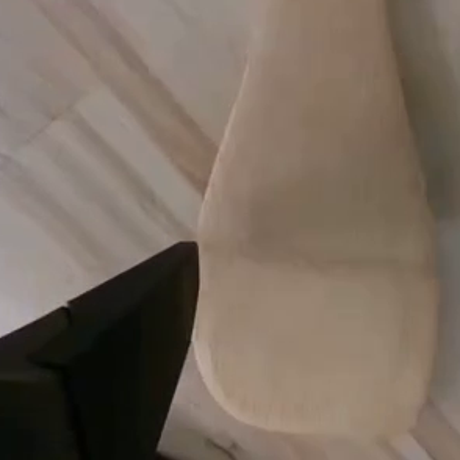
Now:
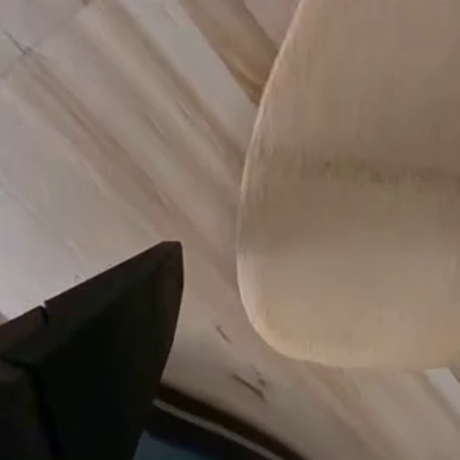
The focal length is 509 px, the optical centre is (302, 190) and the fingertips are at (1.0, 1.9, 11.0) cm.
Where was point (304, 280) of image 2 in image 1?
[259, 356]
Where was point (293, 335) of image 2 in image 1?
[251, 403]
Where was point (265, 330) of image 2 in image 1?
[223, 399]
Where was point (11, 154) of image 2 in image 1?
out of view
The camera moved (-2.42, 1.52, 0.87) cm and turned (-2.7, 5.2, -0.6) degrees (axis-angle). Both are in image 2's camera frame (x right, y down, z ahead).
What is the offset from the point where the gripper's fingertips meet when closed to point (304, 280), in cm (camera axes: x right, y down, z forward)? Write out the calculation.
Match in image 1: (259, 356)
Lens distortion: small
Without the rotation = (259, 356) rotated by (2.7, -5.2, 0.6) degrees = (211, 331)
Disparity in x = 211 − 304 = -93 px
Pixels from centre = 211 − 302 = -91 px
Depth = (focal length × move right − pixels from centre × move ahead) ÷ disparity = (509 × (-2.42) − (-91) × 0.87) ÷ (-93) = (-1231.78 − (-79.17)) ÷ (-93) = -1152.61 ÷ (-93) = 12.4 cm
Right of the camera = (x − centre x) × depth ÷ focal length = (304 − 302) × 12.4 ÷ 509 = 0.0 cm
Down from the camera = (y − centre y) × depth ÷ focal length = (280 − 190) × 12.4 ÷ 509 = 2.2 cm
From the fingertips = (right, down, depth) − fingertips = (0.0, 2.2, 12.4) − (1.0, 1.9, 11.0) = (-1.0, 0.3, 1.4) cm
Between the fingers? maybe
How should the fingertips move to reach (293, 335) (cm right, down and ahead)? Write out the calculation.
Match in image 1: (251, 403)
Lens distortion: small
Without the rotation = (251, 403) rotated by (2.7, -5.2, 0.6) degrees = (203, 377)
Disparity in x = 203 − 293 = -90 px
Pixels from centre = 203 − 302 = -99 px
Depth = (focal length × move right − pixels from centre × move ahead) ÷ disparity = (509 × (-2.42) − (-99) × 0.87) ÷ (-90) = (-1231.78 − (-86.13)) ÷ (-90) = -1145.65 ÷ (-90) = 12.7 cm
Right of the camera = (x − centre x) × depth ÷ focal length = (293 − 302) × 12.7 ÷ 509 = -0.2 cm
Down from the camera = (y − centre y) × depth ÷ focal length = (335 − 190) × 12.7 ÷ 509 = 3.6 cm
From the fingertips = (right, down, depth) − fingertips = (-0.2, 3.6, 12.7) − (1.0, 1.9, 11.0) = (-1.2, 1.7, 1.7) cm
Between the fingers? no
